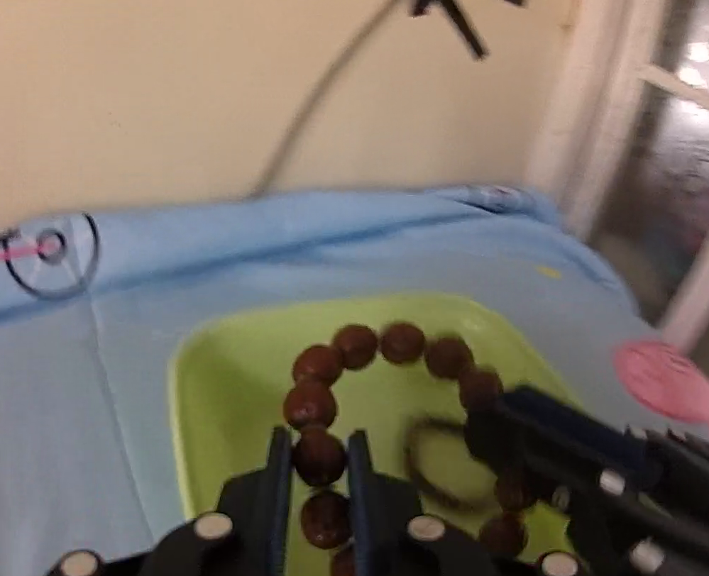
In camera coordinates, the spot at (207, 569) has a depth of 0.060 meters.
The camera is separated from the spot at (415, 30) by 0.336 meters.
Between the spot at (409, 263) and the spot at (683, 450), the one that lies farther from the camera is the spot at (409, 263).
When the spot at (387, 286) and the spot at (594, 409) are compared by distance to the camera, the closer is the spot at (594, 409).
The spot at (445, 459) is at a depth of 0.197 meters.
